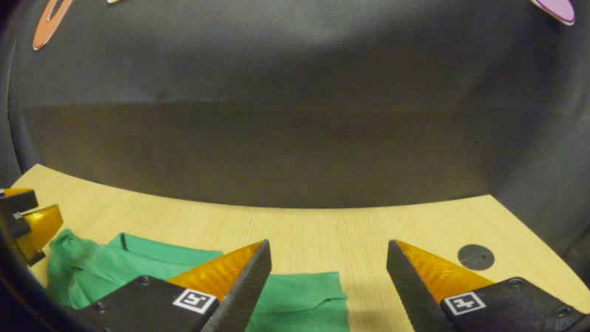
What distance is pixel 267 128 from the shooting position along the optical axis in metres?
0.235

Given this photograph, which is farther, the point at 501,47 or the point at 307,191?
the point at 307,191

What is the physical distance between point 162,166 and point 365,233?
0.279 metres

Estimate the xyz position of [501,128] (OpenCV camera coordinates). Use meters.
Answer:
(0.257, -0.046, 0.211)

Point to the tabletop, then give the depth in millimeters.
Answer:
(331, 232), 290 millimeters

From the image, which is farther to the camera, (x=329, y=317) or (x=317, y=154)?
(x=317, y=154)

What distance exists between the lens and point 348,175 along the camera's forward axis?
0.274 metres

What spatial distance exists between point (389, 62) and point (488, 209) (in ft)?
1.042

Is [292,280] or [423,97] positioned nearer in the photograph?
[423,97]

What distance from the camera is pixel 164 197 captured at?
0.337 meters

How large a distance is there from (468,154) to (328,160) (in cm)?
18.3

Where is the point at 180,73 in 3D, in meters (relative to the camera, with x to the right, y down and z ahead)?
(-0.119, -0.098, 0.200)

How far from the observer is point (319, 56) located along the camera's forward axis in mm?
183

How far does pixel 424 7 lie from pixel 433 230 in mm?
301

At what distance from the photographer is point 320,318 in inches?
6.94

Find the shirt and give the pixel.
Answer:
(301, 328)

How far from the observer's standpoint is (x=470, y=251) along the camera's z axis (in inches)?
8.74

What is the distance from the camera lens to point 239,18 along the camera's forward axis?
170mm

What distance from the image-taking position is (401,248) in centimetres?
12.6
